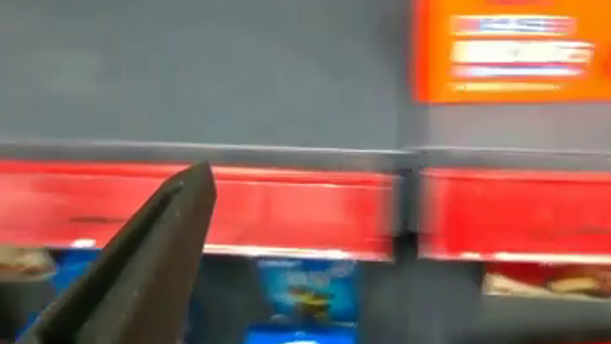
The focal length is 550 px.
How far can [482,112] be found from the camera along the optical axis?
24.6cm

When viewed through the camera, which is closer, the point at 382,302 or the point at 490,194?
the point at 490,194

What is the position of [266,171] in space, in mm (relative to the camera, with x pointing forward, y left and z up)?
(238, 16, 0)

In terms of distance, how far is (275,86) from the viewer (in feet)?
0.893

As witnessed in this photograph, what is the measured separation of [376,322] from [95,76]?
1.514ft

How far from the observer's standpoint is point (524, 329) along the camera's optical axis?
615 mm

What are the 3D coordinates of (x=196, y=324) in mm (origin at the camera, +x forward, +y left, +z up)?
(655, 124, -177)

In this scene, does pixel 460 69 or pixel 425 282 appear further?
pixel 425 282

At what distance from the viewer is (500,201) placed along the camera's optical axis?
0.228m

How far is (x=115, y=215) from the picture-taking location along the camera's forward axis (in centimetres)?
26.1

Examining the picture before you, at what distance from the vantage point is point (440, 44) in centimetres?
23.0

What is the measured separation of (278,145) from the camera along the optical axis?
0.245 metres

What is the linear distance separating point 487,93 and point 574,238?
0.252ft

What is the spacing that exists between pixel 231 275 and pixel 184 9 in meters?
0.428

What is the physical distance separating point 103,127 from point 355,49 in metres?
0.125

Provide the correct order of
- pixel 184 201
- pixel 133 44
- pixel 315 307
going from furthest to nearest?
pixel 315 307
pixel 133 44
pixel 184 201

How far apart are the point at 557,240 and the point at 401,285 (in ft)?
1.488

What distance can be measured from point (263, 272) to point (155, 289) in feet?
1.674

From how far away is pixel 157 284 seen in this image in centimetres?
9.6

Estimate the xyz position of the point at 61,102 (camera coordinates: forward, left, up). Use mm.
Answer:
(281, 113, 32)

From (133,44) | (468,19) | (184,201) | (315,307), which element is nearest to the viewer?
(184,201)

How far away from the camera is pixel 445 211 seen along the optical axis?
0.770 ft

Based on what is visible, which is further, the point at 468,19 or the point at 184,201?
the point at 468,19
